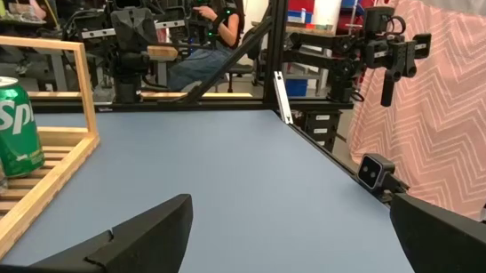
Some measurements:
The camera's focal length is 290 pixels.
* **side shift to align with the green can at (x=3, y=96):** Left by 12.8 inches.
